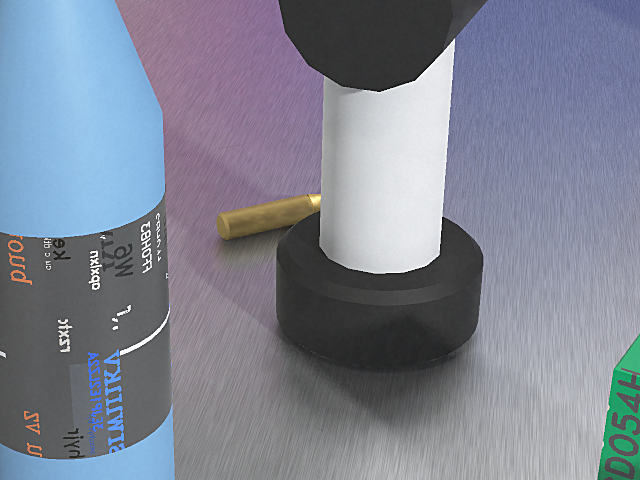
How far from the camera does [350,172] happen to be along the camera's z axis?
507mm

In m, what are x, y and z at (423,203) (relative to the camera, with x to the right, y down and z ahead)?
(0.039, -0.014, 0.514)

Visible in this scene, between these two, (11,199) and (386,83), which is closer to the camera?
(11,199)

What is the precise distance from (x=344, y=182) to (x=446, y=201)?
0.517 ft

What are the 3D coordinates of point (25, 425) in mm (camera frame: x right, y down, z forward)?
(-87, 55, 402)

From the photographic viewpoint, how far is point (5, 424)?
0.407 meters

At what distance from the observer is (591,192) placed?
67.2 centimetres

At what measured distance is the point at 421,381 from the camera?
0.519 metres

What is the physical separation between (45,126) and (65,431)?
0.096 meters

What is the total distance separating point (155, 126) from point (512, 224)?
293mm

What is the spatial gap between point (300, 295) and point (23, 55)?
0.636 feet

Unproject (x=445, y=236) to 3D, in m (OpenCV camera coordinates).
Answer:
(0.051, -0.001, 0.551)

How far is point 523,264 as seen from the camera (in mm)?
604

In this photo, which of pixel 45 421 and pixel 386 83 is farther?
pixel 386 83

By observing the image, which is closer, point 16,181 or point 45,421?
point 16,181

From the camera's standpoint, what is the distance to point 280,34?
34.26 inches

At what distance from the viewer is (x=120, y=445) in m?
0.410

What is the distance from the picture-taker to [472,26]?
893 millimetres

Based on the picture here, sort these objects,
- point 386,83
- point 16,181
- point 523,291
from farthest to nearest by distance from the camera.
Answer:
point 523,291 → point 386,83 → point 16,181

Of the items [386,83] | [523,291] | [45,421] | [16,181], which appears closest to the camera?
[16,181]

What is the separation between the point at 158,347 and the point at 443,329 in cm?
14.8

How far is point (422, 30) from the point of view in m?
0.460

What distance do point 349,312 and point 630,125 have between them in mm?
300
